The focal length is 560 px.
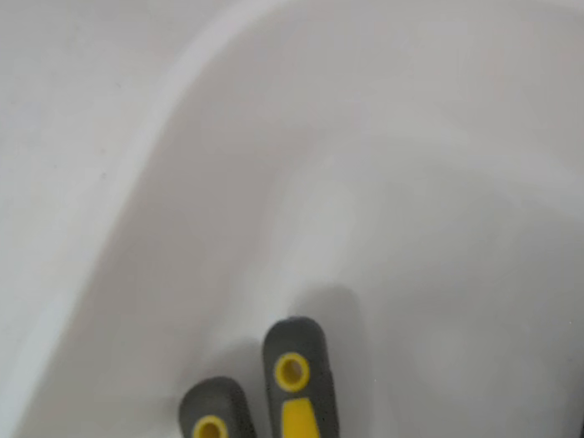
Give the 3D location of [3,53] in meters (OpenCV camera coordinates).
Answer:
(-0.092, -0.050, 0.177)

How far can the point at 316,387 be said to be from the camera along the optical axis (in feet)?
0.458

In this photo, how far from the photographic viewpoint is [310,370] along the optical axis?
140 mm

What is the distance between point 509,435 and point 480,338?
22 mm

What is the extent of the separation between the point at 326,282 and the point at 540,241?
0.055 meters

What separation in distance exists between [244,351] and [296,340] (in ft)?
0.056

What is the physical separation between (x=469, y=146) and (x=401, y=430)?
0.228 ft

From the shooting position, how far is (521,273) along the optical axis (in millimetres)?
141

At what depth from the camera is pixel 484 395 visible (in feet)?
0.458

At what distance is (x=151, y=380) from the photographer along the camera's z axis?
0.505 feet

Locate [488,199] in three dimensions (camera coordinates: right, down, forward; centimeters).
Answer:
(5.2, -0.5, 14.5)

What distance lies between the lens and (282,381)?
5.49 inches

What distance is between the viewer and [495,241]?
0.143m

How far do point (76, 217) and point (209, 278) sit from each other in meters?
0.045

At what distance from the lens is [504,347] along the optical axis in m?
0.140

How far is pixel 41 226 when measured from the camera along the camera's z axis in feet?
0.549

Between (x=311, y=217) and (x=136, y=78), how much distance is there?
0.068m

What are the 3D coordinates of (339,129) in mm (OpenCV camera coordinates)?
(14, -24, 154)
